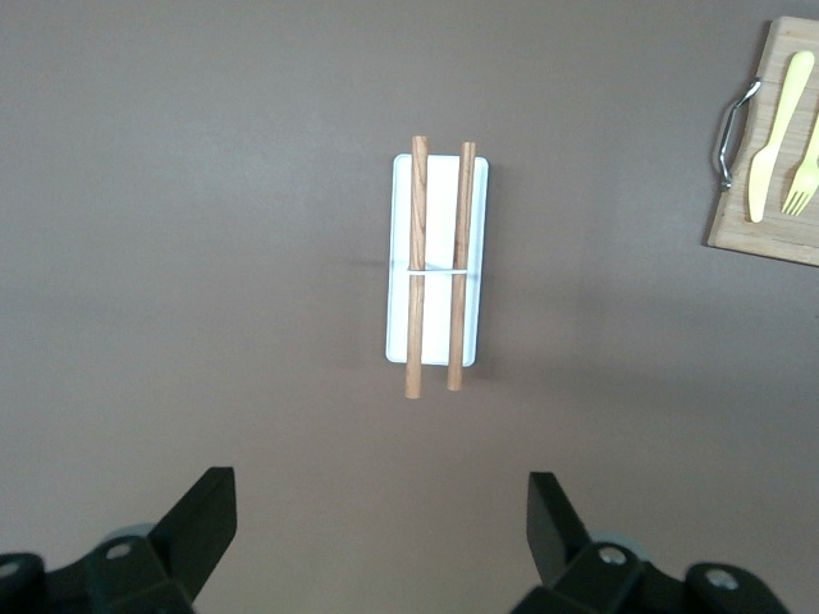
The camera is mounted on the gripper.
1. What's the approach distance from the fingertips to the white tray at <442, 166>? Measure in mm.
Something like 404 millimetres.
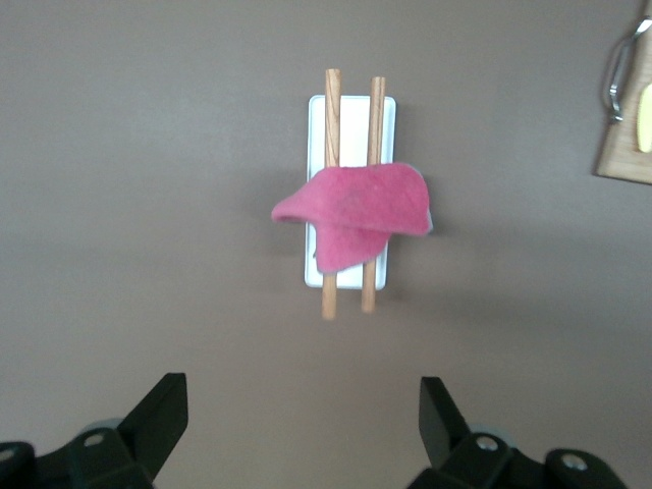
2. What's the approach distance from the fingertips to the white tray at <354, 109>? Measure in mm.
Something like 332 millimetres.
